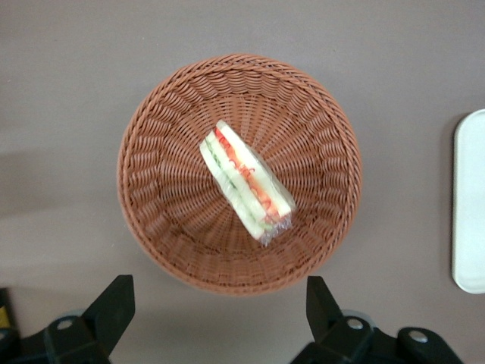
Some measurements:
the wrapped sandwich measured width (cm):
5
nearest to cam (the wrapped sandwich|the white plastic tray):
wrapped sandwich
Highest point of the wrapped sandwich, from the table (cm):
13
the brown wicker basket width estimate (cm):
29
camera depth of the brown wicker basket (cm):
40
